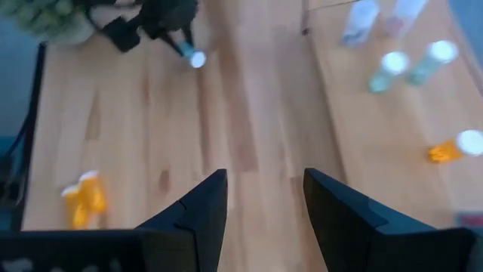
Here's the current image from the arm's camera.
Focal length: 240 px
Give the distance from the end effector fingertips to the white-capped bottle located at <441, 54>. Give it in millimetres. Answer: about 297 mm
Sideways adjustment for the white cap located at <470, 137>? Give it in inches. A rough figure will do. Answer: right by 9 in
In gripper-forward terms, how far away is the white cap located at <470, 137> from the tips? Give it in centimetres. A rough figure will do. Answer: about 14 cm
